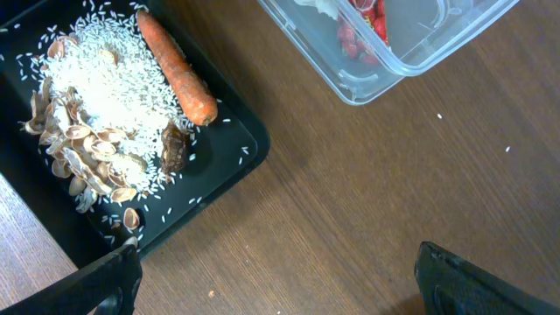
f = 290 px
The Euclidean distance from the gripper fingertips to the carrot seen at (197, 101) is nineteen centimetres.
The Euclidean distance from the gripper fingertips to the shallow black tray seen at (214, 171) is nineteen centimetres.
